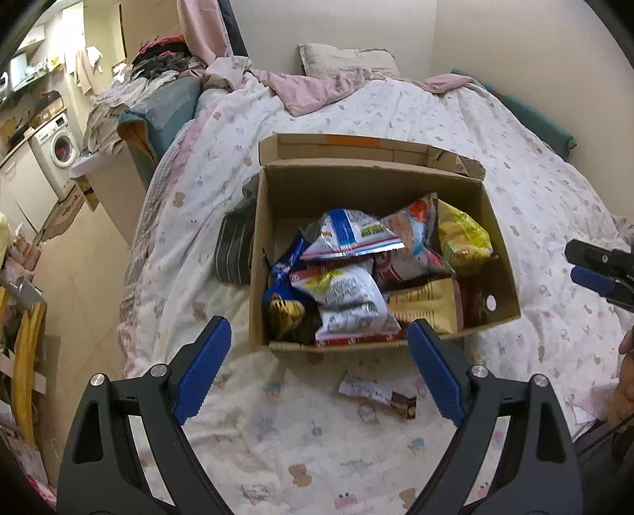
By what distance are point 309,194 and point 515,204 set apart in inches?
18.49

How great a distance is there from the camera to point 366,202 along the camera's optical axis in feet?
1.00

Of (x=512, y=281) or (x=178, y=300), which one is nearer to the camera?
(x=512, y=281)

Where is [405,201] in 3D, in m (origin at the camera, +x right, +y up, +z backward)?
(0.115, 0.070, -0.305)

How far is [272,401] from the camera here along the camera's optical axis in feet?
0.70

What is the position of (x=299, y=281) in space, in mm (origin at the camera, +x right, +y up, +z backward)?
(-19, -27, -237)

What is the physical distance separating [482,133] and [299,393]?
36.13 inches

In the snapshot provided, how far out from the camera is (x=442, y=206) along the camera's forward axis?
0.26 meters

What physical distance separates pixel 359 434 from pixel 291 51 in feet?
5.62

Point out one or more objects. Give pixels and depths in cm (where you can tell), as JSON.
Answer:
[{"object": "cardboard box", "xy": [503, 254], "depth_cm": 22.9}, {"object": "bed", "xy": [514, 130]}, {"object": "snack bags", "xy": [349, 294], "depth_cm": 21.0}]

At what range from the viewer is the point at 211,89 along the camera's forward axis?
58.2 cm

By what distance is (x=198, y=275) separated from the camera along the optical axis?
31.2cm

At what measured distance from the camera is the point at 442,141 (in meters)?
0.57

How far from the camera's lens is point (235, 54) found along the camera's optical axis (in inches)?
29.86

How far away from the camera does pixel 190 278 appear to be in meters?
0.31

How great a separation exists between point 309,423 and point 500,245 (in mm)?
292

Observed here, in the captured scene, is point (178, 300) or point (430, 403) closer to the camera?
point (430, 403)

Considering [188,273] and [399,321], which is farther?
[188,273]
